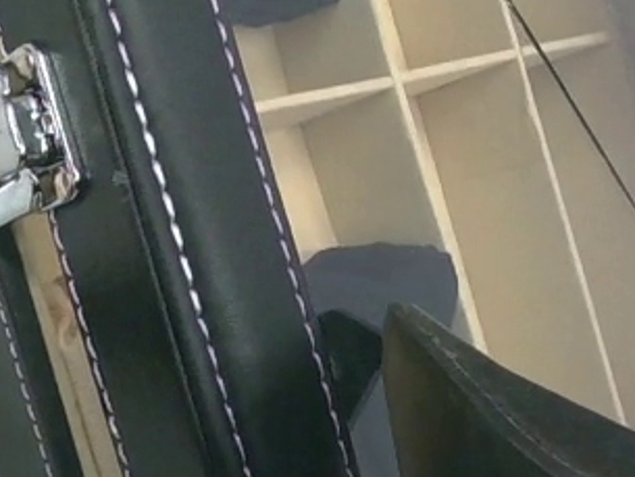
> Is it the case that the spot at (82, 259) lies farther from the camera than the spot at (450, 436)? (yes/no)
Yes
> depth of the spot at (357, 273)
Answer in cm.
21.8 centimetres
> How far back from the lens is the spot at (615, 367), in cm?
29.1 centimetres
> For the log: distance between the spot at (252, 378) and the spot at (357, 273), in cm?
9.2 centimetres
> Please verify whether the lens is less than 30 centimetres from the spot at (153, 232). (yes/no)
Yes
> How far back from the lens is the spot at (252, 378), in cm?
12.9 centimetres
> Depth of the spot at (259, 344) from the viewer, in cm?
13.0 centimetres
